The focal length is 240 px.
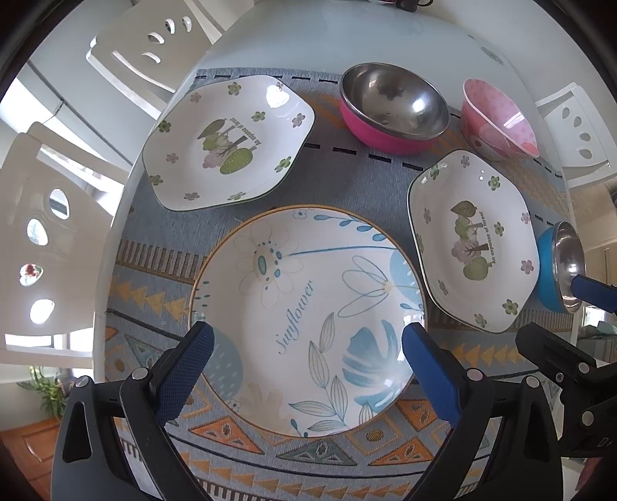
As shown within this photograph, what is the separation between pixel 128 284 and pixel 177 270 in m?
0.072

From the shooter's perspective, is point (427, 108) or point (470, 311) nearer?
point (470, 311)

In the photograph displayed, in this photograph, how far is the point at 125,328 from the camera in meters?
0.203

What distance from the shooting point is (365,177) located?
24.2 centimetres

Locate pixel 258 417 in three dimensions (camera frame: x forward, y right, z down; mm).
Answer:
(165, -41, 137)

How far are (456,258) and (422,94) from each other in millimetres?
202

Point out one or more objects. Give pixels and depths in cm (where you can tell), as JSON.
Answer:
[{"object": "round sunflower plate", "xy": [308, 320], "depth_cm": 20.0}, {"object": "pink dotted bowl", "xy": [497, 119]}]

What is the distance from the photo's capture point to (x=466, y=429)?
39 millimetres

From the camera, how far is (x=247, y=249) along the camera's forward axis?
20.1 centimetres

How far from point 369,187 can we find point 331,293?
121 mm

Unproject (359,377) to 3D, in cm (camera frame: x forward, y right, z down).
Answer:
(18.6, 4.7, 10.6)

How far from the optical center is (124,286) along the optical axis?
0.697 ft

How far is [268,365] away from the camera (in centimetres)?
19.2

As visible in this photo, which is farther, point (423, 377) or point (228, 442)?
point (228, 442)

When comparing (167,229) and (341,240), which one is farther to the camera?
(167,229)

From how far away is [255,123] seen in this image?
24.1 cm

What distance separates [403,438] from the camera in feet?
0.595

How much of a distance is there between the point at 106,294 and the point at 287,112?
30.6 cm
